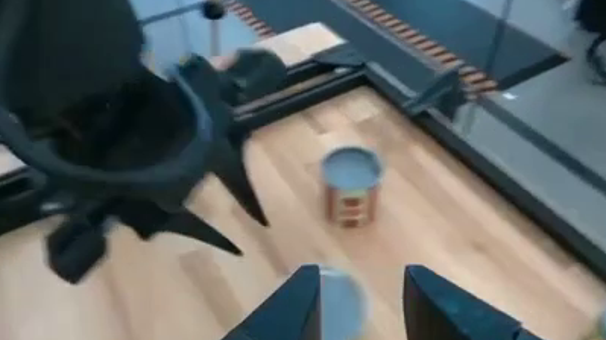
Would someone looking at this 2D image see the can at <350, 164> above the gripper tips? Yes.
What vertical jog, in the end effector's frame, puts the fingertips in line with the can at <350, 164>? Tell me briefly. It's 3.5 in down in the gripper's frame.
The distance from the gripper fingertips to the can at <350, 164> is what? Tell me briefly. Looks like 15.8 in.
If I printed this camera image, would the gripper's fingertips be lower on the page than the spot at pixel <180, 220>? Yes.
